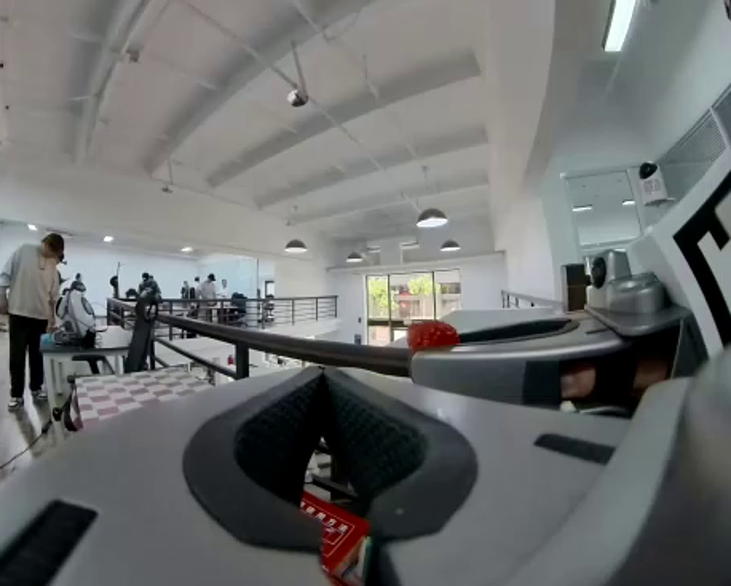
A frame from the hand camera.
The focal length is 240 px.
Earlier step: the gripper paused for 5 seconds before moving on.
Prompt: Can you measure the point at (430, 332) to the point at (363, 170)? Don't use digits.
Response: Sixteen feet.

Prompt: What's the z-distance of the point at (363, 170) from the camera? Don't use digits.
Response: Fourteen feet.

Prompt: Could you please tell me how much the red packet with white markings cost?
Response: I'm sorry, but the price of the red packet can't be told from this photo.

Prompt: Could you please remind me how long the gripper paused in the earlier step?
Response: The gripper paused for 5 seconds.

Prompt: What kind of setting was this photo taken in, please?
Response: A large, white-walled indoor workspace.

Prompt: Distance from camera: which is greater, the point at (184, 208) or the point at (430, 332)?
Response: The point at (184, 208).

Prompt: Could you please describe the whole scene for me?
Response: This is a wide-angle view of a bright indoor space with a white ceiling and hanging dome lamps, with grey and black equipment filling the foreground. A person in a light top and dark trousers stands on the left near a small table, and other people are visible farther back. A dark railing runs across the middle, with large windows showing greenery beyond it.

